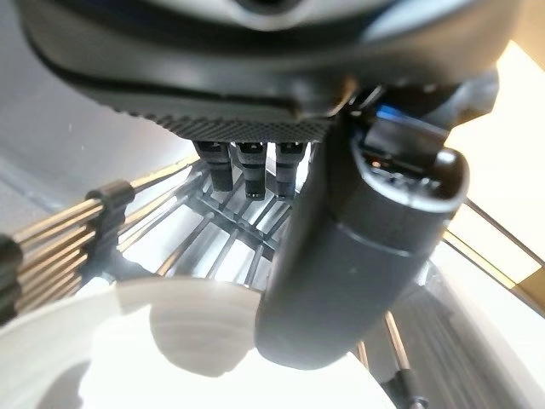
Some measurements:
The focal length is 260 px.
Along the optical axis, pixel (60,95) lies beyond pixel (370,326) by 220 millimeters.
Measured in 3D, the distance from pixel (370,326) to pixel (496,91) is 58 millimeters.
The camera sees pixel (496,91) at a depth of 48 millimeters.
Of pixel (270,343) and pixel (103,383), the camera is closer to pixel (270,343).
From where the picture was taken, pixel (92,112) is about 295 millimeters away.
